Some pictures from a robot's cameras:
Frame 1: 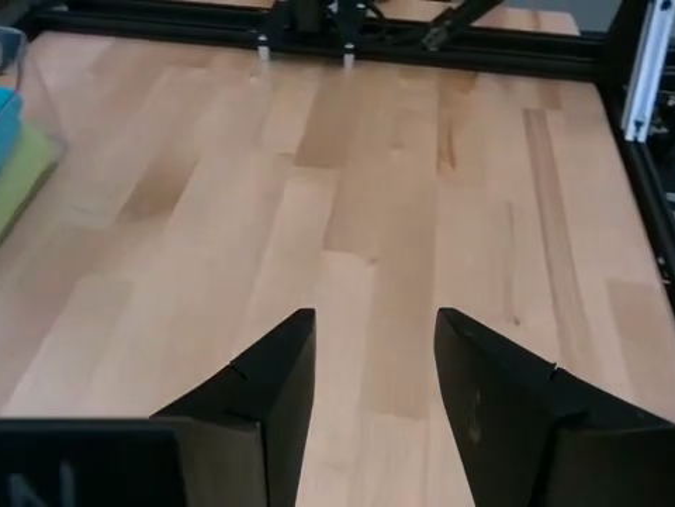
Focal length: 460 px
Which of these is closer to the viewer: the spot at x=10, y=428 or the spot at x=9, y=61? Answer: The spot at x=10, y=428.
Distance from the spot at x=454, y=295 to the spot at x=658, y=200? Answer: About 23.7 cm.
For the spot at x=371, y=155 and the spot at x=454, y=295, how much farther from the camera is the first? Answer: About 10.0 cm.
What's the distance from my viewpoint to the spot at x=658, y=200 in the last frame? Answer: About 43.2 cm.
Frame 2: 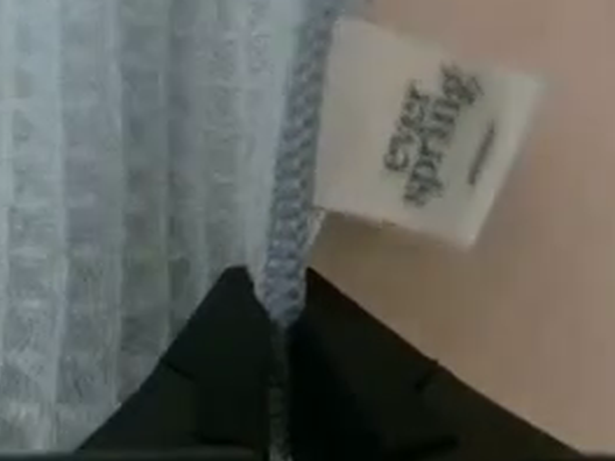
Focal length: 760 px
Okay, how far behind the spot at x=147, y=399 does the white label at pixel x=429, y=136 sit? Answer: About 4.4 cm.
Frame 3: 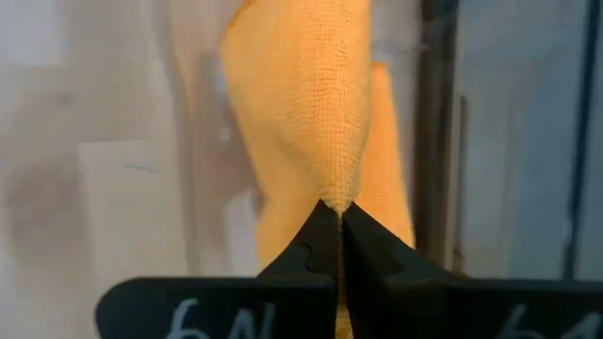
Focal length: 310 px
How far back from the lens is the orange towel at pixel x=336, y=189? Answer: About 9.6 cm.
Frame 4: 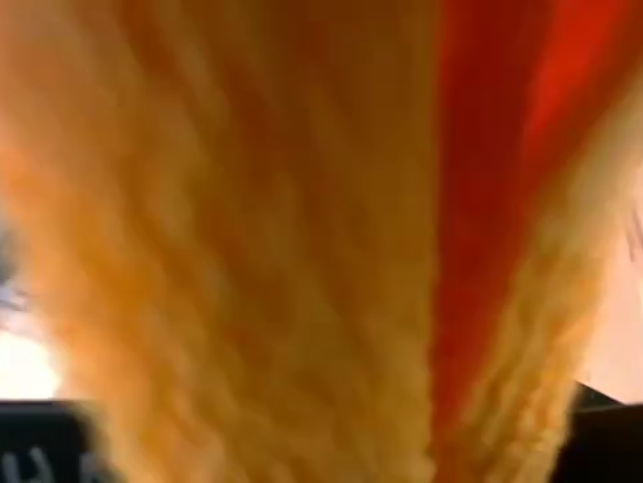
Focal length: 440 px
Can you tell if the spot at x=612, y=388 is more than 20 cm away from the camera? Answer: Yes.
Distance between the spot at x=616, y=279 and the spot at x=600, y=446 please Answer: About 39.6 cm.
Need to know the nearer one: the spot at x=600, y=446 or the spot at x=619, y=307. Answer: The spot at x=600, y=446.
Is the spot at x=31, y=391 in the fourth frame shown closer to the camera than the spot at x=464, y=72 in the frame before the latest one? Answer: No.
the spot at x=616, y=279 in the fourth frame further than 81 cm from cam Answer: No.
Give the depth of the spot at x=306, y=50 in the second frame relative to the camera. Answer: About 11.0 cm.
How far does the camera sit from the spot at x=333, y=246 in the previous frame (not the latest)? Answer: About 7.2 cm.
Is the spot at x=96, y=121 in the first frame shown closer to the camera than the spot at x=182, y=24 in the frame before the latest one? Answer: No.
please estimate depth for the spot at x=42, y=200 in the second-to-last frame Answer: About 19.7 cm.
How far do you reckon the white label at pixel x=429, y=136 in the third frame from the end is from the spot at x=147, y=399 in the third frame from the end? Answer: About 6.2 cm.
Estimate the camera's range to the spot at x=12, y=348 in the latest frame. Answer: About 32.9 cm.
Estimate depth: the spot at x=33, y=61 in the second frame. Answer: About 11.1 cm.
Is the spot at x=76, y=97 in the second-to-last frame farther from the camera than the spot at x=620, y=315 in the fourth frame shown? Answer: No.
